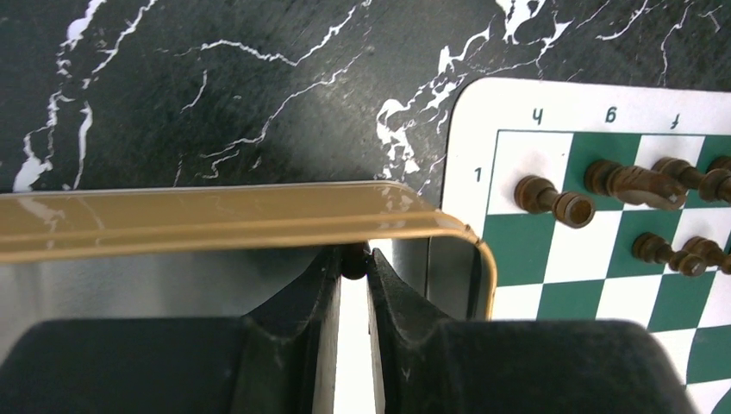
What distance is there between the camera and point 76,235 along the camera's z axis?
88 mm

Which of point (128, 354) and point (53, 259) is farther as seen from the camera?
point (53, 259)

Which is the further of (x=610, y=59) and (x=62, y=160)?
(x=610, y=59)

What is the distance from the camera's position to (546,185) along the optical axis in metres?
0.158

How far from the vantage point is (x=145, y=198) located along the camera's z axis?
124mm

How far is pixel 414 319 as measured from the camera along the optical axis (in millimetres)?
78

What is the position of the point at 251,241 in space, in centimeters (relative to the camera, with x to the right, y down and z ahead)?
(-2.6, 0.7, 9.1)

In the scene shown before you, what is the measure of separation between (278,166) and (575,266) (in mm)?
152

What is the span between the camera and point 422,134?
0.151 meters

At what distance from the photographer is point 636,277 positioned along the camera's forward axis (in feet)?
0.641

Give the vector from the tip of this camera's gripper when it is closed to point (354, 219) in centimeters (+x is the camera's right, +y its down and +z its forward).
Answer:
(0.1, -1.5, -4.6)

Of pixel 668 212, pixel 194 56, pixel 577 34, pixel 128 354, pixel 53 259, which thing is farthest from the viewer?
pixel 668 212

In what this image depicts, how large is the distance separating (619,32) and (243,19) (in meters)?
0.153

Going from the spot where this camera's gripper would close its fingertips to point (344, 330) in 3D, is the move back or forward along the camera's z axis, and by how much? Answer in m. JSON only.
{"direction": "forward", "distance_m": 0.018}

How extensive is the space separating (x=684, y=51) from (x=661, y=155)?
0.152 ft

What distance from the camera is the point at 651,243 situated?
0.182 m

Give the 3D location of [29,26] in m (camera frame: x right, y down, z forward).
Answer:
(-0.104, -0.058, 0.116)

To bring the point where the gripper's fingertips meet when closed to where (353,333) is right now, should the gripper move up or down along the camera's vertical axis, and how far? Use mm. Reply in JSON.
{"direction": "down", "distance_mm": 38}

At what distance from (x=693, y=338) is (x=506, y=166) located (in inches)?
6.81

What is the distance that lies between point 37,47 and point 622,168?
8.71 inches

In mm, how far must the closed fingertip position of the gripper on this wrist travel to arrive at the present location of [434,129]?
60

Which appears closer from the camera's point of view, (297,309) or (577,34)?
(297,309)

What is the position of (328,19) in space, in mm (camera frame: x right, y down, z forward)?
(-11, -68, 133)

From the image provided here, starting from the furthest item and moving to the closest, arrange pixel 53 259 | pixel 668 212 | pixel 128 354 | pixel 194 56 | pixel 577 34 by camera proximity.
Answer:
pixel 668 212, pixel 577 34, pixel 194 56, pixel 53 259, pixel 128 354

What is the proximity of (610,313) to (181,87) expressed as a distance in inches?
9.13

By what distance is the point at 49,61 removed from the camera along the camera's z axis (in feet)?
0.393

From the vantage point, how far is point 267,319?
7.7 cm
